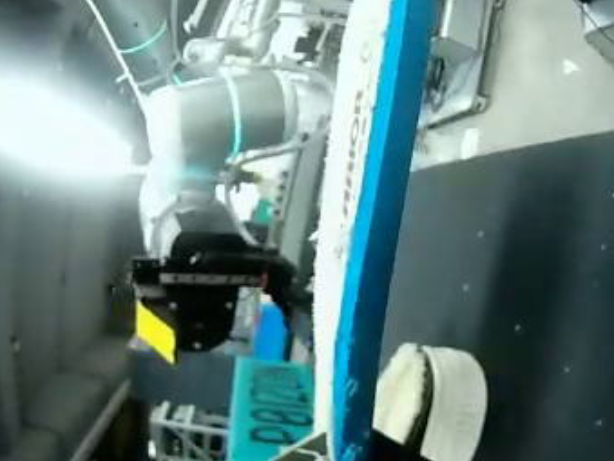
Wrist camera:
what's the real distance the spot at 308,13 to the spot at 430,118
Report lengths in m.
It comes to 0.94 metres.
Depth reading at the spot at 232,371? Report lengths in m.
1.85 metres or so.
Please identify which of the spot at 430,118 and the spot at 120,123 is nearest the camera.
The spot at 430,118, it seems.
At what distance from the camera does the spot at 308,13 appear? Report lengths in m.
1.94 metres.
depth from camera for the spot at 567,53
Report lengths in m.
1.07 metres, roughly.
